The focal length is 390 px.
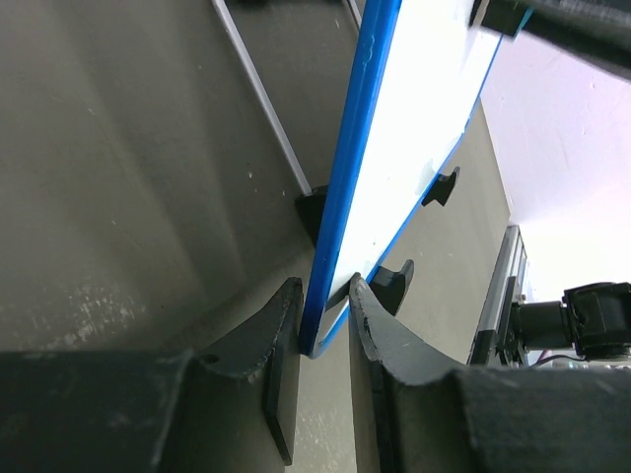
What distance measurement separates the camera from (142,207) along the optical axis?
0.12 metres

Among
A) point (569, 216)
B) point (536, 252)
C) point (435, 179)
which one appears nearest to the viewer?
point (435, 179)

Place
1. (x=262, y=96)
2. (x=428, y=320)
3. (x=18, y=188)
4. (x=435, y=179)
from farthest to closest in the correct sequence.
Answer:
(x=428, y=320) → (x=435, y=179) → (x=262, y=96) → (x=18, y=188)

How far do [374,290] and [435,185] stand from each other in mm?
127

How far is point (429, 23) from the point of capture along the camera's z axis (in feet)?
0.35

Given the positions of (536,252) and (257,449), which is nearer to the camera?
(257,449)

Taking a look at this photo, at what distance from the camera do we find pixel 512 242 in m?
0.68

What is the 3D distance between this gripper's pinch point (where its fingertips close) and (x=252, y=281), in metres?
0.03

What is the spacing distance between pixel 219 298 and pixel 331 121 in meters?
0.14

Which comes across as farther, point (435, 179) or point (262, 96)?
point (435, 179)

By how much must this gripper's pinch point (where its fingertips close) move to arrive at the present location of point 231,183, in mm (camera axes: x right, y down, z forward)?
(-37, -40, 5)

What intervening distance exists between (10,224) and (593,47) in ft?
0.68

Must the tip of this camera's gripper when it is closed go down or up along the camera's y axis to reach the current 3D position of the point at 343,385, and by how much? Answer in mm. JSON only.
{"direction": "down", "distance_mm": 56}

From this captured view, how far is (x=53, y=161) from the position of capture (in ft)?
0.33

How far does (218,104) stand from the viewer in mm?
155

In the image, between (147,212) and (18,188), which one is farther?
(147,212)

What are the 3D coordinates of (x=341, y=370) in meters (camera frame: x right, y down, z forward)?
(0.011, 0.067, 0.195)

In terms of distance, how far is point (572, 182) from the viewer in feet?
2.31

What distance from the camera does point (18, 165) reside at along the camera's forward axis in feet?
0.31

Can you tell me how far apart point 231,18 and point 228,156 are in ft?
0.22

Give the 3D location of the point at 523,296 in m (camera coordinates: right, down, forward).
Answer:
(0.312, 0.091, 0.589)

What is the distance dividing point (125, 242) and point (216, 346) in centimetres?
5.2

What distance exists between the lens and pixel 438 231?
0.36m

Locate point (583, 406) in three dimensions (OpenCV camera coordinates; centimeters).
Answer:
(2.1, 1.4, 3.1)

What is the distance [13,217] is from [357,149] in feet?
0.28

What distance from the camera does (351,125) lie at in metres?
0.09

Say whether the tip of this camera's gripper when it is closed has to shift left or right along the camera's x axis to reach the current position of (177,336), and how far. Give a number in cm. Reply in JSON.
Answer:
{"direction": "left", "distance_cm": 4.7}
